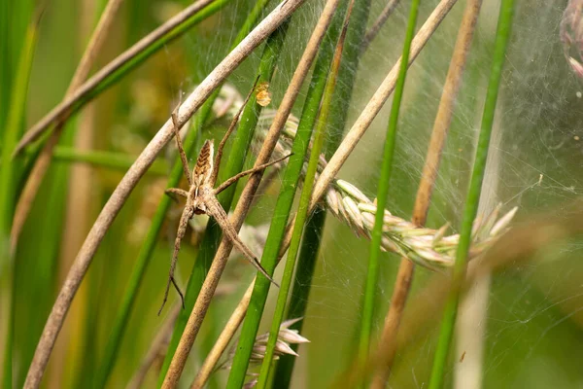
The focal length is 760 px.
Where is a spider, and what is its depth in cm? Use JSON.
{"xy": [209, 196], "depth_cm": 12.7}
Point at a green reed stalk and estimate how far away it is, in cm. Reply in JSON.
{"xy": [228, 193], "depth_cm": 12.9}
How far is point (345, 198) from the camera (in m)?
0.121
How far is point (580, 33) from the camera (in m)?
0.118
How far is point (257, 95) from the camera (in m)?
0.125
